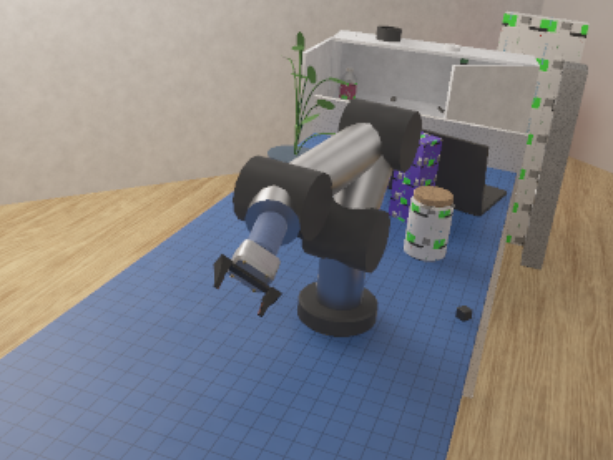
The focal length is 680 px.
1. Please tell me the depth of the jar at pixel column 429, row 223 as seen from the camera.
138 centimeters
2. Estimate depth: pixel column 429, row 178.
156 centimeters
3. camera to pixel column 348, row 230 distance pls
109 centimeters
4. What distance is there between the jar at pixel column 429, row 223 and pixel column 444, row 244?
7 centimeters
5. Where along the depth axis is pixel column 369, row 132, counting from the camera?
111 centimeters
